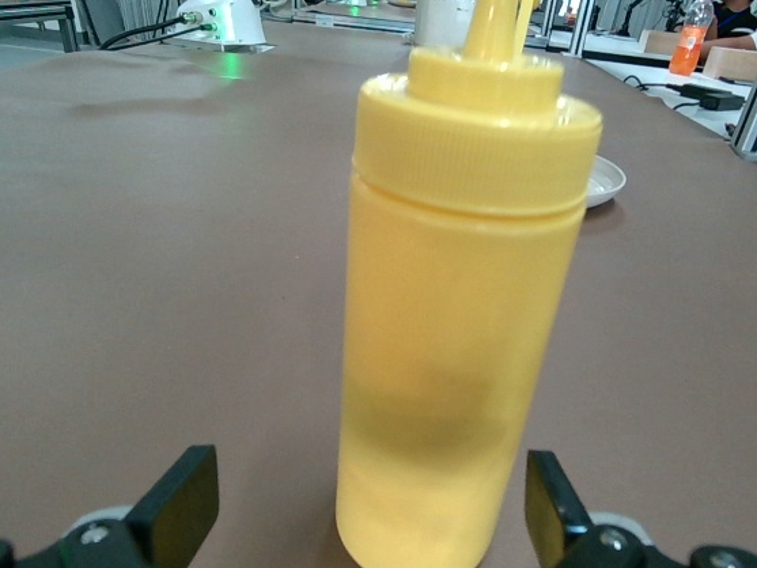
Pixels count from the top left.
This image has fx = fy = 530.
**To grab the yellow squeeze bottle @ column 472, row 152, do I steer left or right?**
right

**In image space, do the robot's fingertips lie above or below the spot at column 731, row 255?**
below

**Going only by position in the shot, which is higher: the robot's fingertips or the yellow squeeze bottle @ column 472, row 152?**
the yellow squeeze bottle @ column 472, row 152

